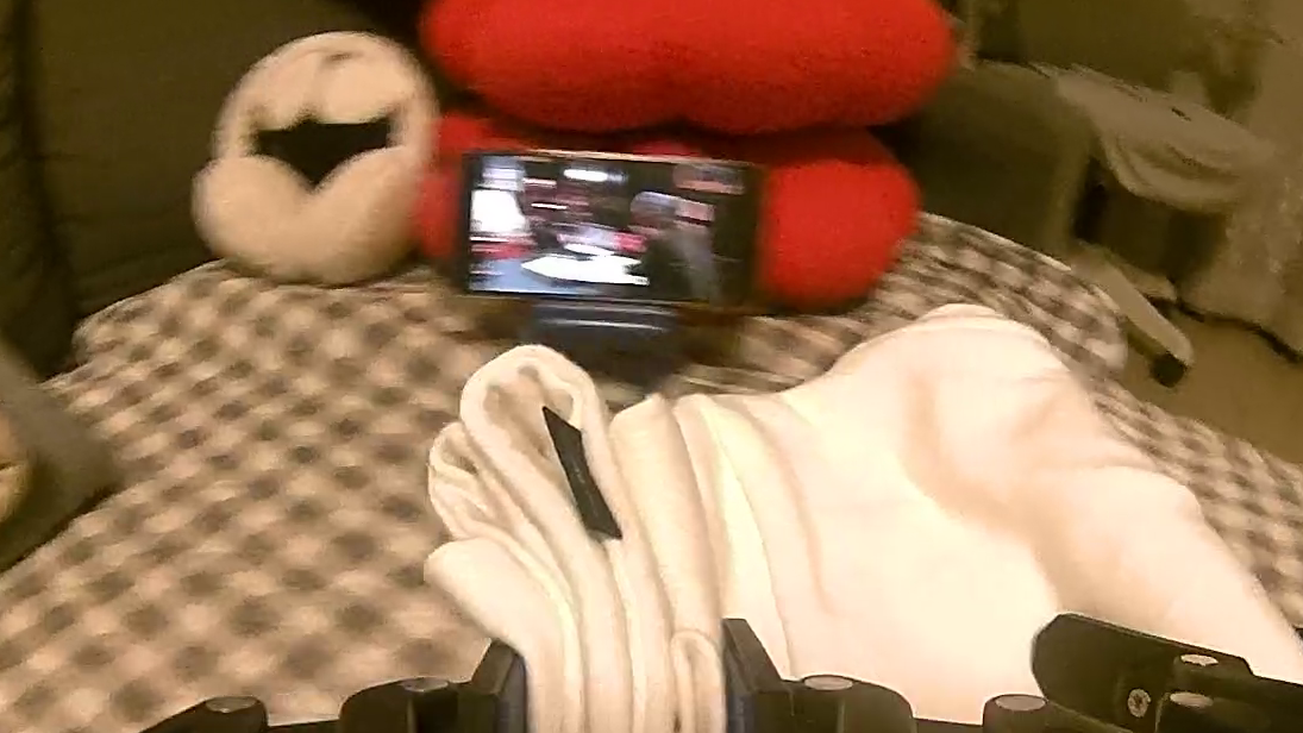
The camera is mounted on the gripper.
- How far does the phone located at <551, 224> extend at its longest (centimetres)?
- Roughly 15.2 centimetres at its longest.
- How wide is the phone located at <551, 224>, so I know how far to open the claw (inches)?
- About 3.1 inches across.
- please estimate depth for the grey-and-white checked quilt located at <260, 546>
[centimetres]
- The depth is 37.1 centimetres.
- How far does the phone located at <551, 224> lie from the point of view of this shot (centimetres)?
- About 44.5 centimetres from the camera.
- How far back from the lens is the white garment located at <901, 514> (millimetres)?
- Roughly 199 millimetres.
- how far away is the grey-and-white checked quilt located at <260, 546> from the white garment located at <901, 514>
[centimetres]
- My estimate is 28.5 centimetres.
